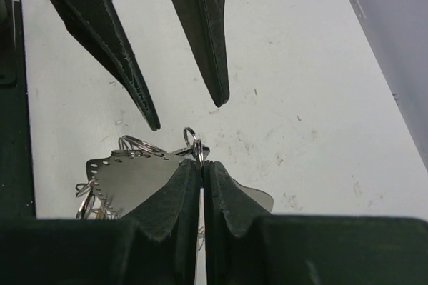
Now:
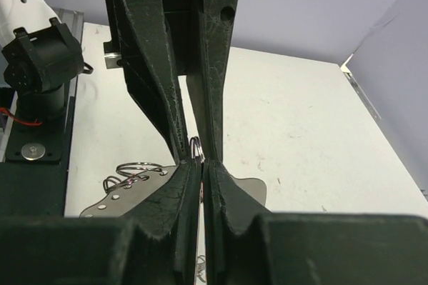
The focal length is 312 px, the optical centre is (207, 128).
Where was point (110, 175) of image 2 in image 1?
[76, 96]
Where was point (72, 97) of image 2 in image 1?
[17, 3]
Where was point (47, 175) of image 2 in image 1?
[3, 100]
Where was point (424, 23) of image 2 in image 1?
out of view
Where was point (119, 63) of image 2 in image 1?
moved
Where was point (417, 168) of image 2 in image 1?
[393, 72]
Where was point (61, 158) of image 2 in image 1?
[16, 80]
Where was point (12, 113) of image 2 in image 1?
out of view
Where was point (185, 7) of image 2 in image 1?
moved
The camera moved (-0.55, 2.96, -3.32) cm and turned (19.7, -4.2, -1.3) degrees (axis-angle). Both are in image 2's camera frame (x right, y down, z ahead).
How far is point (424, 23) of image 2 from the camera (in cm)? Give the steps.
Match in image 1: out of view, so can't triangulate
Depth ≈ 72.2 cm
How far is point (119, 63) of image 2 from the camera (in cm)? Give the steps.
Match in image 1: it moved, so can't triangulate
Depth ≈ 20.0 cm
